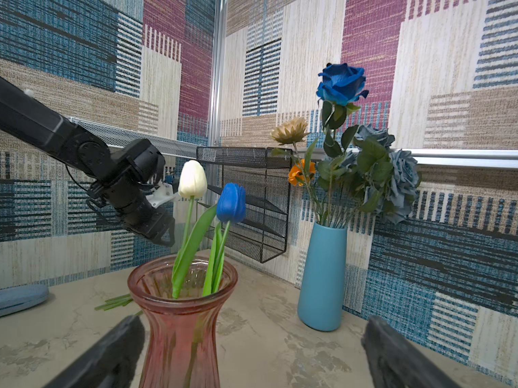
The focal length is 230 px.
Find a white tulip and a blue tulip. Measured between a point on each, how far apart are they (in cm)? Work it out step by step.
White tulip: at (192, 187), depth ≈ 26.8 cm
Blue tulip: at (230, 207), depth ≈ 26.1 cm
Offset across the image ≈ 5.0 cm
Depth offset = 26.8 − 26.1 = 0.7 cm
Distance = √(offset across the image² + depth offset²) = √(5.0² + 0.7²) = 5.0 cm
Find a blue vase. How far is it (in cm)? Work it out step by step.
Location: (323, 279)
Edges: (316, 329), (333, 228)
Span in pixels = √((333 − 316)² + (329 − 228)²) = 102 px
Actual span ≈ 21.2 cm
Depth = focal length × actual span ÷ span in pixels = 230 × 21.2 ÷ 102 = 47.8 cm
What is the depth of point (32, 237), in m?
0.598
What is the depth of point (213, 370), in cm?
22.5
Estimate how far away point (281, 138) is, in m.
0.564
